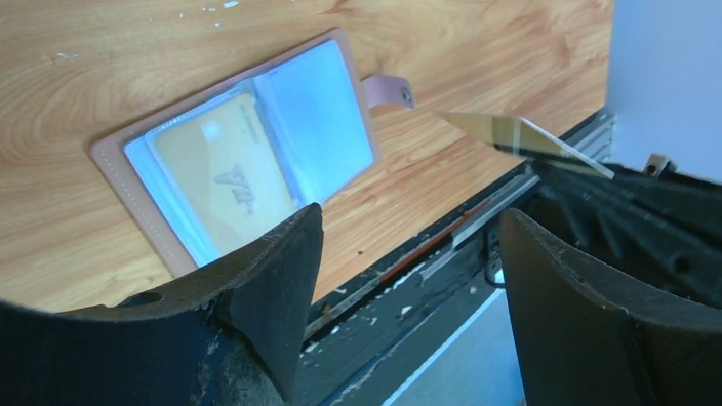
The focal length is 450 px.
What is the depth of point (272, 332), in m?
0.10
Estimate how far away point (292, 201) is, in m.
0.28
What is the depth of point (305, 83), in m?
0.27
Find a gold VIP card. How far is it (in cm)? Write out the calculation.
Position in the image: (214, 152)
Edges: (185, 196), (274, 154)
Size in the image = √((274 - 185)² + (196 - 154)²) = 98 px
Actual size ≈ 5.4 cm
Depth = focal length × actual size / size in the image = 450 × 5.4 / 98 = 24.8 cm
